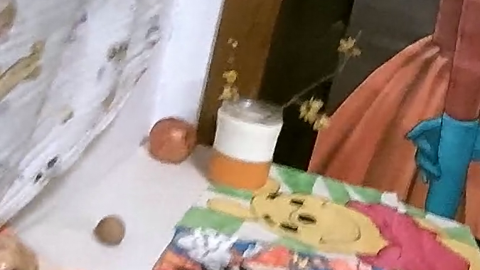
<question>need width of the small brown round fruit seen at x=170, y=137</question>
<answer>0.065 metres.</answer>
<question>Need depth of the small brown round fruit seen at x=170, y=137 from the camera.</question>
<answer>0.685 metres.</answer>
